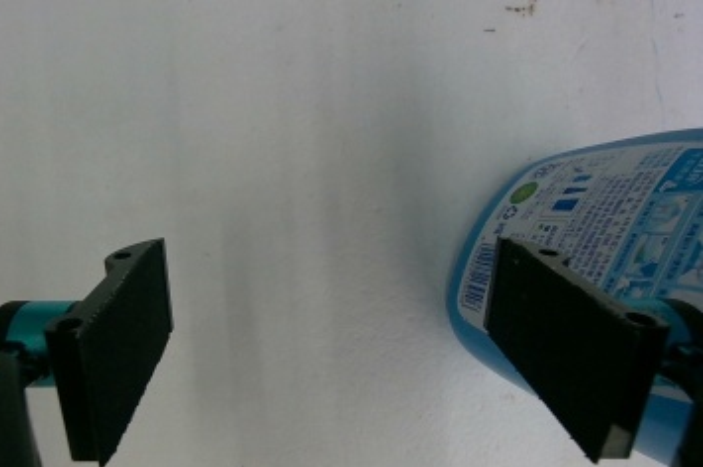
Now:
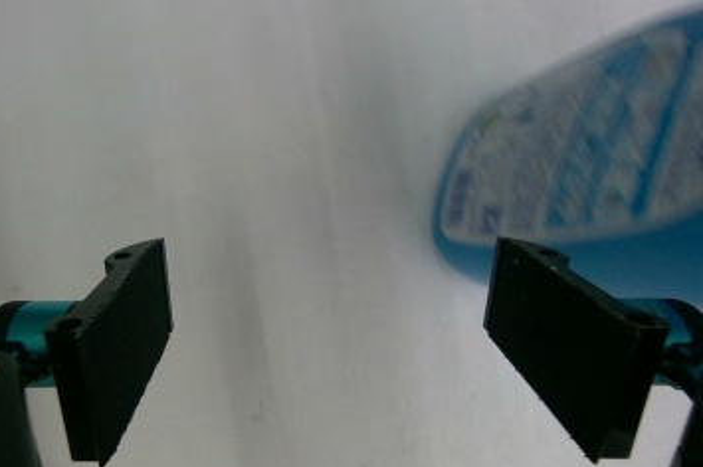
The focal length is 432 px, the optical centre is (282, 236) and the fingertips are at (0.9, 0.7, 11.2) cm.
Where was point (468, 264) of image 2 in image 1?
[484, 349]
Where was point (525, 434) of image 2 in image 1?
out of view
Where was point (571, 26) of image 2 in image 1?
[625, 89]
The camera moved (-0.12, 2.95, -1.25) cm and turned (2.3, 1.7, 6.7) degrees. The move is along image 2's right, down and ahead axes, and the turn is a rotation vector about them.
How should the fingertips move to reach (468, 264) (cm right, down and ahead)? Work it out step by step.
In image 1: (484, 349)
Lens distortion: small
With the camera's turn undone = (484, 349) rotated by (-2.3, -1.7, -6.7) degrees = (483, 342)
Parallax in y = 342 - 264 = 78 px
Pixels from centre = 342 - 236 = 106 px
Depth = (focal length * move down - pixels from centre * move ahead) / parallax = (432 * 2.95 - 106 * (-1.25)) / 78 = (1274.4 - (-132.5)) / 78 = 1406.9 / 78 = 18.0 cm
Right of the camera = (x - centre x) * depth / focal length = (468 - 282) * 18.0 / 432 = 7.8 cm
Down from the camera = (y - centre y) * depth / focal length = (264 - 236) * 18.0 / 432 = 1.2 cm
Offset = (right, down, depth) - fingertips = (7.8, 1.2, 18.0) - (0.9, 0.7, 11.2) = (6.9, 0.5, 6.8) cm
Would the fingertips close on that exact spot? no
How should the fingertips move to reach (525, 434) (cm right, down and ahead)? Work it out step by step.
In image 1: out of view, so can't triangulate
Estimated depth ≈ 20.5 cm
Right of the camera ≈ 11.7 cm
Down from the camera ≈ 9.5 cm
Offset = (right, down, depth) - fingertips = (11.7, 9.5, 20.5) - (0.9, 0.7, 11.2) = (10.8, 8.8, 9.3) cm
Would the fingertips close on that exact spot? no
